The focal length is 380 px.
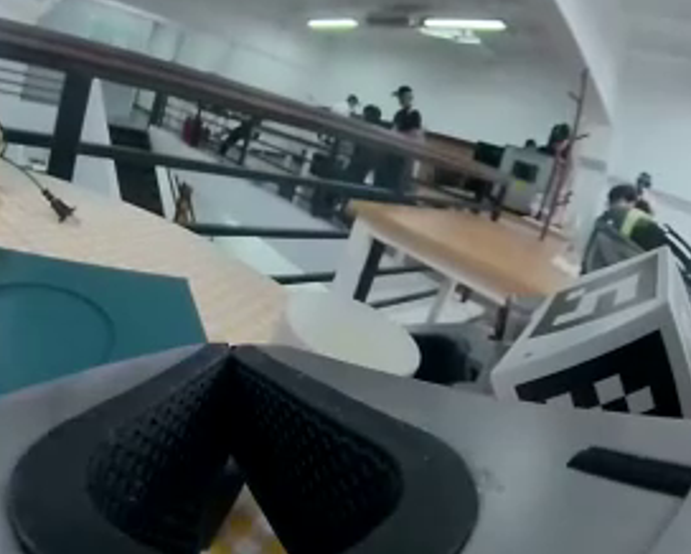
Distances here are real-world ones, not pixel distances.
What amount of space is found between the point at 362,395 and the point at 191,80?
85.5 cm

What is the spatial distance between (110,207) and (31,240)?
0.17 m

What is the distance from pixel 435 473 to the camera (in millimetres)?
64

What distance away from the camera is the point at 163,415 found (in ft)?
0.26

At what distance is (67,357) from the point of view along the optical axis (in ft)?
0.47

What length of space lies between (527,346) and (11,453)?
0.16 metres

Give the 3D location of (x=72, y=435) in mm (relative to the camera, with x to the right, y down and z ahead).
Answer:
(-45, 32, 58)

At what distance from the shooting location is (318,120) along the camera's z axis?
3.513 ft

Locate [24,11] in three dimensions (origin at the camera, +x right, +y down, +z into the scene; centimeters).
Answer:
(-30.0, -24.4, 22.1)

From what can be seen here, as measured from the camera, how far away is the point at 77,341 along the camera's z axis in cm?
15.5

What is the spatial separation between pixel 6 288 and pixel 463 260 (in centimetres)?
95.1

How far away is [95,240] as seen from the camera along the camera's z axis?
36.5cm

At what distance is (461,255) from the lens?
0.99 m

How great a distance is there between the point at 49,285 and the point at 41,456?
163mm

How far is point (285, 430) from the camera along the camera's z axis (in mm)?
90

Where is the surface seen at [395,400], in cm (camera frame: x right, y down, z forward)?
(1.1, 2.6, 8.6)

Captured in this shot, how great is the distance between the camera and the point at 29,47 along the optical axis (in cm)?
44.8

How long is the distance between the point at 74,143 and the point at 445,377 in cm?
78.3
